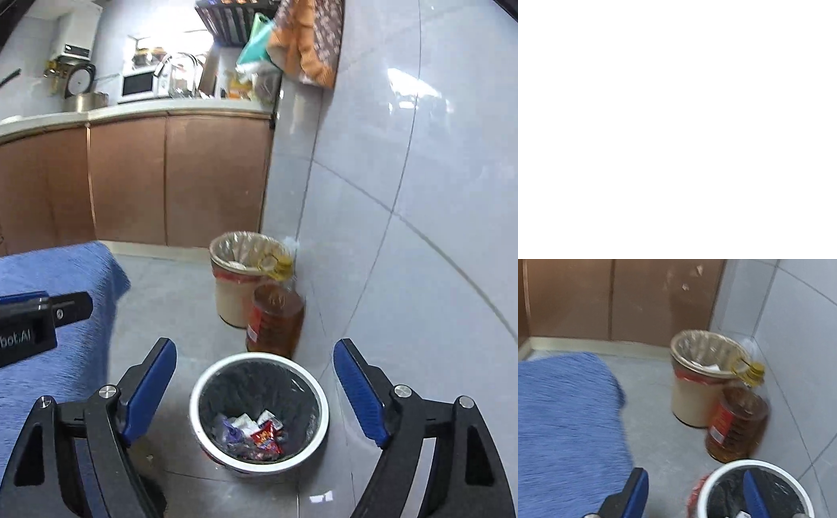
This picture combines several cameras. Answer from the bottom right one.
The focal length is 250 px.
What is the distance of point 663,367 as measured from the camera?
1173 mm

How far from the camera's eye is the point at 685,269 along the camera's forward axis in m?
0.927

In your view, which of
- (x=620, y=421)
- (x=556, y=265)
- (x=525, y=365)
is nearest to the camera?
(x=620, y=421)

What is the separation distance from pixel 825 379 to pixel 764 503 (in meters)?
0.474

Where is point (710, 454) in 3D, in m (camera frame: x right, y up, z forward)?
(0.113, -0.228, 0.813)

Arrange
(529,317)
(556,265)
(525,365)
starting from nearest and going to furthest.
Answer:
(525,365), (556,265), (529,317)

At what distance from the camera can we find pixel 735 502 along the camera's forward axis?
1.771ft

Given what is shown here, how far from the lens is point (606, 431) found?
0.835 ft

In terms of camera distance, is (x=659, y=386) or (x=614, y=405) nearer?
(x=614, y=405)

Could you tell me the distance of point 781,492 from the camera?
0.478 meters

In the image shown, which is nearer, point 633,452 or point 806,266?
point 806,266

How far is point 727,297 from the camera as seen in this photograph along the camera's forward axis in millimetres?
859

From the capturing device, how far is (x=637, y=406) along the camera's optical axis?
0.947 m

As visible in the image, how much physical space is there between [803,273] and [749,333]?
0.373 meters

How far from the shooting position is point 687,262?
908mm

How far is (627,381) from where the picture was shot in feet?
3.461

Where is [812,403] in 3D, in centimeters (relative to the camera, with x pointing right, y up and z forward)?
(30.8, -3.1, 49.7)

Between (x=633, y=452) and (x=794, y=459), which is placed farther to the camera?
(x=633, y=452)

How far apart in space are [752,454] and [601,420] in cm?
66.3

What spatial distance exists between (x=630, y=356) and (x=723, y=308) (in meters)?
0.530

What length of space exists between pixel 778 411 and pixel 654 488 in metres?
0.433

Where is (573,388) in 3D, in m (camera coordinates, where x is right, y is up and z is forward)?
(-0.135, 0.001, 0.296)

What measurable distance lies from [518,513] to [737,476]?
43.8cm
